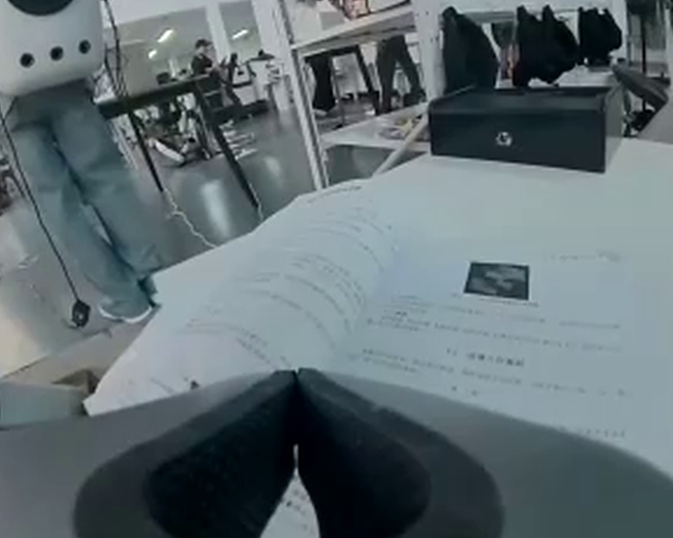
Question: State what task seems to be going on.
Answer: Possibly turning a book's pages

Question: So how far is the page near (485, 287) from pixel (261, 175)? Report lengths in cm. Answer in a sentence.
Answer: The distance separating the page near (485, 287) and pixel (261, 175) is roughly 212.6 cm.

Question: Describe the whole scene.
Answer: An open book with printed text and a small dark picture lies on a white table in front of a gripper, and a black box with a round lock-like fitting sits behind it. On the left, a person in loose blue-grey trousers stands near a white machine-like object. Further back are shelves, tables, dark hanging items and other people in a large room with a shiny grey floor.

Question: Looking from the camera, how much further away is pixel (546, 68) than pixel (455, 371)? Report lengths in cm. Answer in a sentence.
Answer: Compared with pixel (455, 371), pixel (546, 68) is farther from the lens by 72.9 cm.

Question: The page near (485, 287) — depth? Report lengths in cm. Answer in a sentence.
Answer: The camera is separated from the page near (485, 287) by 23.8 cm.

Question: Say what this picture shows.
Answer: A gripper's dark jaws are held over an open book with printed pages on a white table, with a black box behind it and a busy workspace in the background.

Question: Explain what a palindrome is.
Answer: A palindrome is a word or phrase that reads the same forwards and backwards, such as "level".

